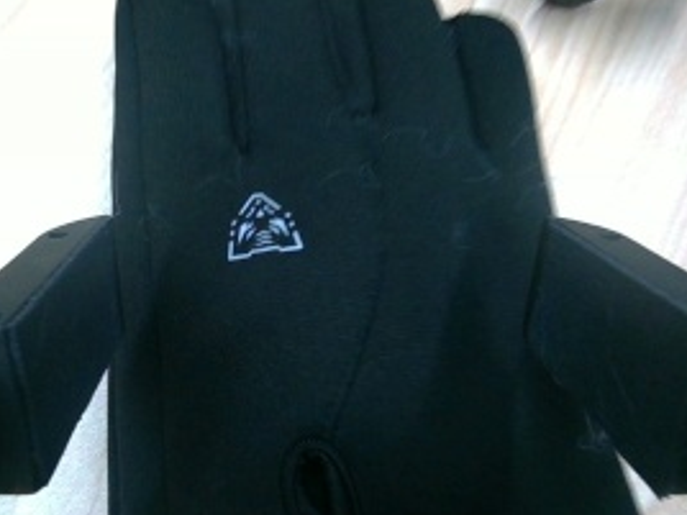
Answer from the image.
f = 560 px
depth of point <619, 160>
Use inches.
Approximately 6.4 inches
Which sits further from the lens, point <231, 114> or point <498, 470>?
Point <231, 114>
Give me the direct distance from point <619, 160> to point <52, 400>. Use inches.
Approximately 6.0 inches
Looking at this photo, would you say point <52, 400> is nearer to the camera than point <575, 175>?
Yep
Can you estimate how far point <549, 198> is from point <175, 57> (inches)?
Approximately 4.2 inches
